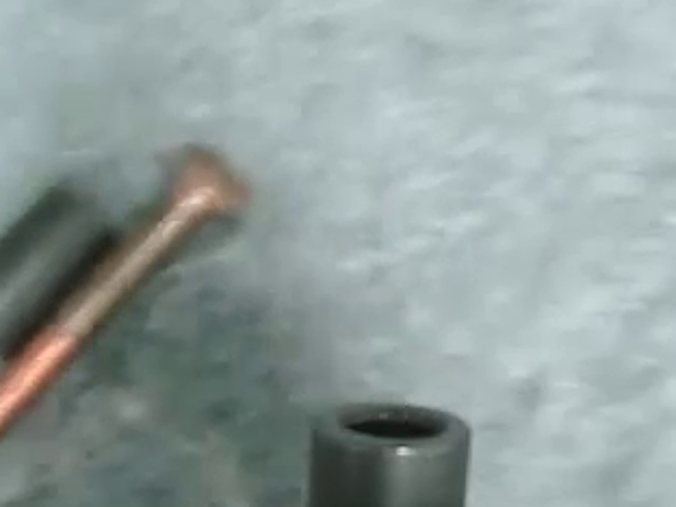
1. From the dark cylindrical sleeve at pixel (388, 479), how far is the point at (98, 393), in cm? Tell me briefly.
About 10.6 cm.
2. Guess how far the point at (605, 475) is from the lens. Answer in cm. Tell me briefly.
That's 17.8 cm.
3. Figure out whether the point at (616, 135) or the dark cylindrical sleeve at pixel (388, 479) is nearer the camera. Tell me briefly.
The nearer one is the dark cylindrical sleeve at pixel (388, 479).
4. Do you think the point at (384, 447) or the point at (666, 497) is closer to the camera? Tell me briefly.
Going with the point at (384, 447).
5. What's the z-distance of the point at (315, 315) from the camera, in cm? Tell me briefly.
That's 20.0 cm.
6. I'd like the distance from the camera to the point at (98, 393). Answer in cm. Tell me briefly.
The point at (98, 393) sits about 20.1 cm away.
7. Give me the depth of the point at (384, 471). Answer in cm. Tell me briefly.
That's 11.0 cm.
